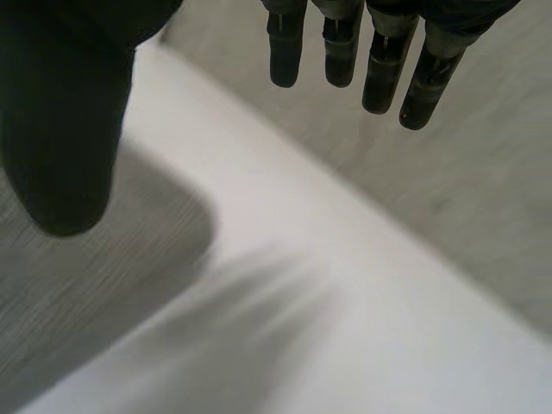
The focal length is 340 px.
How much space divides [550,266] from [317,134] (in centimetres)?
44.6

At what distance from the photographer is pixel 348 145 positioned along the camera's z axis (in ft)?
2.170

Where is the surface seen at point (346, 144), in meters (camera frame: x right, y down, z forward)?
(0.143, -0.116, 0.663)

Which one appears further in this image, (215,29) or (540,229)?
(215,29)

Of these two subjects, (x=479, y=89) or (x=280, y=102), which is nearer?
(x=479, y=89)

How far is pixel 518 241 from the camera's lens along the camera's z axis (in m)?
0.530

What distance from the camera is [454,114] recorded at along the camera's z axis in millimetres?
554

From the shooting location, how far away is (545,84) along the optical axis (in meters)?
0.485

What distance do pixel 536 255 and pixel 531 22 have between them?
0.344 m

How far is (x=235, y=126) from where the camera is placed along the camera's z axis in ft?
2.145

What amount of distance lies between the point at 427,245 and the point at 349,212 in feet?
0.528

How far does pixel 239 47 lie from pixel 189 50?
16.2cm

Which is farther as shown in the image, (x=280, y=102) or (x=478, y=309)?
(x=280, y=102)

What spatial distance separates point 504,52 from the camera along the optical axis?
505 mm

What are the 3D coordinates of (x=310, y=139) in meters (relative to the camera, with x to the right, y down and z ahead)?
(0.077, -0.134, 0.704)

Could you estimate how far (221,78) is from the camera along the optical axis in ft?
2.656

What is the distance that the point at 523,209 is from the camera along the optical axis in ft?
1.710
